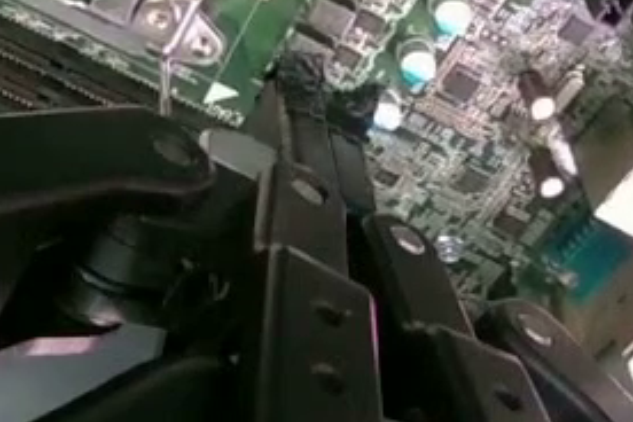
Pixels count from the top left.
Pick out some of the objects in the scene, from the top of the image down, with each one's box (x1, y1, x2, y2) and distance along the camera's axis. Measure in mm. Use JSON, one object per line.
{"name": "cylindrical capacitor", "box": [397, 37, 438, 89], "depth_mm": 204}
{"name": "cylindrical capacitor", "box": [516, 69, 557, 124], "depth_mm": 203}
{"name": "cylindrical capacitor", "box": [372, 89, 404, 133], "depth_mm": 213}
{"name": "cylindrical capacitor", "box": [530, 147, 566, 202], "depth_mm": 214}

